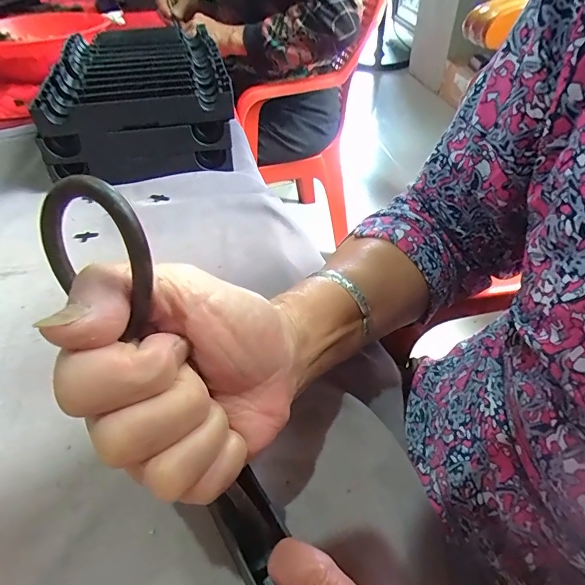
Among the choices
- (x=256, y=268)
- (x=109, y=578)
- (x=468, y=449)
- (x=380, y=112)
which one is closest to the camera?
(x=109, y=578)

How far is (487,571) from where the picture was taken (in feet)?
0.736

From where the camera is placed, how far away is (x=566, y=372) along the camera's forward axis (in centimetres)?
18.9

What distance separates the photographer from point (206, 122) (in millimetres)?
449

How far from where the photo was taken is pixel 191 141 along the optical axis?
0.451 m

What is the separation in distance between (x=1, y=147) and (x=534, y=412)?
656 millimetres

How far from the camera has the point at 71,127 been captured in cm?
41.7

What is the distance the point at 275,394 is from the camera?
0.182m

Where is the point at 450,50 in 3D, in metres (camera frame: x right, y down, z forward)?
(0.802, -1.227, 2.135)

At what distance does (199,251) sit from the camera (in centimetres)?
37.3

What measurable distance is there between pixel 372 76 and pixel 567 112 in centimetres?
269.7

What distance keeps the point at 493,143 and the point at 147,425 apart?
0.789 feet

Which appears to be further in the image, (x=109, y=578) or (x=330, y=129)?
(x=330, y=129)

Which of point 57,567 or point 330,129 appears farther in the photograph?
point 330,129

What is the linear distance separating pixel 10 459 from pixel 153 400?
16.4cm

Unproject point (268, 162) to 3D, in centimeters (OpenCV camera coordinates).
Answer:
(-5.2, -28.1, 90.5)

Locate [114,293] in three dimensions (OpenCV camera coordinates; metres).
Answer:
(-0.057, 0.000, 0.134)

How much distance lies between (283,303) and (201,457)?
88 mm

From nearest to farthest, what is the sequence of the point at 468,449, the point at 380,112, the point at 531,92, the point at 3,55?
1. the point at 531,92
2. the point at 468,449
3. the point at 3,55
4. the point at 380,112

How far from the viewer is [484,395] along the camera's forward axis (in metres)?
0.271

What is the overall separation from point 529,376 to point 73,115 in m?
0.445

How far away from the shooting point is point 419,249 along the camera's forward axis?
292 millimetres

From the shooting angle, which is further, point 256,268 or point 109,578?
point 256,268
